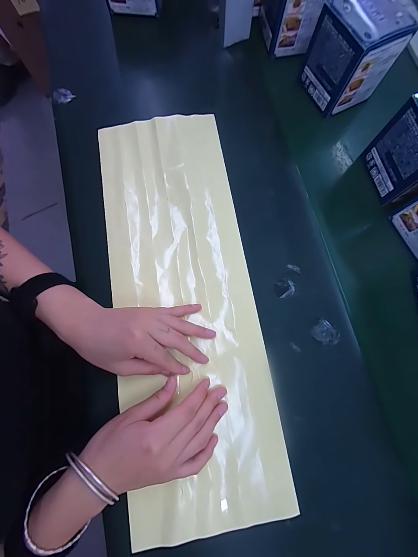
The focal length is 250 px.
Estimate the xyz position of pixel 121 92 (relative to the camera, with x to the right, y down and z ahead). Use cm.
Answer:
(-41.1, -86.8, 116.5)

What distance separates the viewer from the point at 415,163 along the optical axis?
0.274 m

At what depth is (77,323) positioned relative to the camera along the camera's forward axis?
24.5 centimetres

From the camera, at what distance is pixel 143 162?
341 mm

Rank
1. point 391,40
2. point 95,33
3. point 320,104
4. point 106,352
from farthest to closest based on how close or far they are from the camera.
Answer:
1. point 95,33
2. point 320,104
3. point 391,40
4. point 106,352

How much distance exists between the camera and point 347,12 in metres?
0.284

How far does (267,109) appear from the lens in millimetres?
377

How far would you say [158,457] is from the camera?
0.212 meters

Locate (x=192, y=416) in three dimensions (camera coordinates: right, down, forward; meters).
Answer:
(-0.016, 0.132, 0.238)

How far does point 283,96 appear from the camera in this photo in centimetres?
37.1

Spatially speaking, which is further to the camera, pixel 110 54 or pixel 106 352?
pixel 110 54

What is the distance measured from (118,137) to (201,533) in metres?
0.474

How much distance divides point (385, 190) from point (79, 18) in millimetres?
1326

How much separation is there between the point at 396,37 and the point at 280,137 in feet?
0.508

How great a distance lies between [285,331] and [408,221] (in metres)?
0.203

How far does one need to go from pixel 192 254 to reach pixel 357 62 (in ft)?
0.967

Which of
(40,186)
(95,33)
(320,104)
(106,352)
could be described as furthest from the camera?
(40,186)

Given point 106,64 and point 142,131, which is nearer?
point 142,131

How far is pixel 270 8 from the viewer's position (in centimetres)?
36.8

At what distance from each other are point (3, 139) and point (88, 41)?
614 mm

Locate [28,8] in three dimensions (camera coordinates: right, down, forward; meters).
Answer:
(-0.685, -1.023, 0.949)

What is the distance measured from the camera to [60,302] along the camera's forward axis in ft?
0.841
